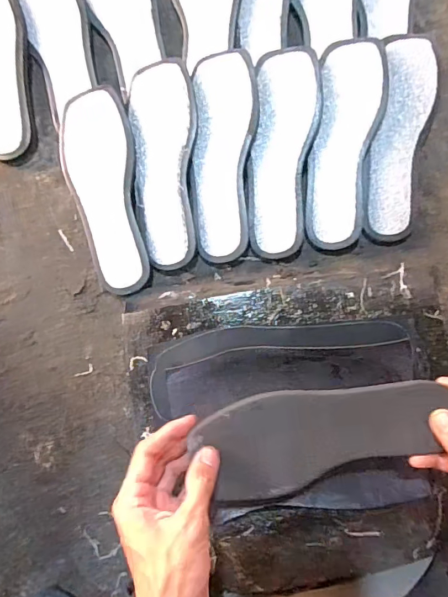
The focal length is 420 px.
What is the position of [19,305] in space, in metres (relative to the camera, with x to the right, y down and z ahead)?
(-0.245, 0.008, 0.486)

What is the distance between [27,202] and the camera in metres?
0.51

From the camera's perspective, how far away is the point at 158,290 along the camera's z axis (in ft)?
1.60

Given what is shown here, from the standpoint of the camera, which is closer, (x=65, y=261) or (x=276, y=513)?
(x=276, y=513)

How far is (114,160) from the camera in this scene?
48.3 centimetres

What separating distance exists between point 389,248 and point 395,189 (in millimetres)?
66

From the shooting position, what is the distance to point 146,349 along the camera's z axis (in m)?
0.44

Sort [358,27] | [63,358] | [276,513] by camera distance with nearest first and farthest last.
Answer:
[276,513]
[63,358]
[358,27]

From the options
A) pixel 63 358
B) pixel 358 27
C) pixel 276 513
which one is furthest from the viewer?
pixel 358 27

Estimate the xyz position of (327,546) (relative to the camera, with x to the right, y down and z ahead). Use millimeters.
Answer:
(104, 251, 416)

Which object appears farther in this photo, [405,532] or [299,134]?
[299,134]

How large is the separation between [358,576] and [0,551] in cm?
39.6

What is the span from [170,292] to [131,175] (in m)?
0.14

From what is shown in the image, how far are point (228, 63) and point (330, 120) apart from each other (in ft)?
0.43

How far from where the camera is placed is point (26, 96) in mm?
506

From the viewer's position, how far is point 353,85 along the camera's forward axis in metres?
0.50

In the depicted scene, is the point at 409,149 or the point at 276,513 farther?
the point at 409,149

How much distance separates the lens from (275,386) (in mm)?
416

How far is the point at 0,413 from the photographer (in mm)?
469

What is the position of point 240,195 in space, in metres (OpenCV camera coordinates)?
(0.018, -0.117, 0.492)

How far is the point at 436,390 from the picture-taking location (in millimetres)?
379

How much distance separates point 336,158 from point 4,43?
415 mm

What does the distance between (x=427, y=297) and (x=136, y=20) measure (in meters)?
0.47
